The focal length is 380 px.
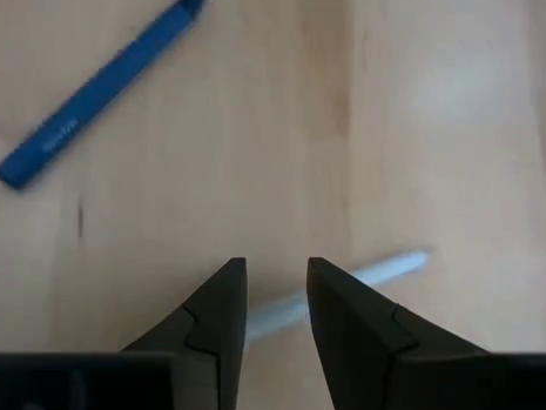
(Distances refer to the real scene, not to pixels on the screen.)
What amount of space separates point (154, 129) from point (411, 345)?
89 mm

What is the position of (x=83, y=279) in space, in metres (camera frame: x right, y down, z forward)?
(-0.049, 0.019, 0.096)

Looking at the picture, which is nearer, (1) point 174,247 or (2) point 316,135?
(1) point 174,247

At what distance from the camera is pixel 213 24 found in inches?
5.08

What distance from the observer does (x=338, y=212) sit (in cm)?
13.4

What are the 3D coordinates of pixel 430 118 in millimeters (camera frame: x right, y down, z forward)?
(66, -36, 164)

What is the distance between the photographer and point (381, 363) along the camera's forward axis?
0.212 ft

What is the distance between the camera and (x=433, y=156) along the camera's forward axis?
0.160 metres

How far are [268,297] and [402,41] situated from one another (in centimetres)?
12.4

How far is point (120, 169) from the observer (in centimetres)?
10.5

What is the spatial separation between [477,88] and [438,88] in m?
0.025

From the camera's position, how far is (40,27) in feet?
0.342

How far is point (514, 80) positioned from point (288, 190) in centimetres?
14.4

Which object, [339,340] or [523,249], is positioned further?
[523,249]

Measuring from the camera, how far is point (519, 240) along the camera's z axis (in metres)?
0.171

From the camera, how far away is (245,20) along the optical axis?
0.442 ft

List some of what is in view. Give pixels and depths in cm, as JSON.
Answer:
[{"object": "thin pale stick", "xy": [378, 273], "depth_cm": 13.5}, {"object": "blue crayon", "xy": [96, 93], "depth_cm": 10.2}]

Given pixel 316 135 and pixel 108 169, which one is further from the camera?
pixel 316 135
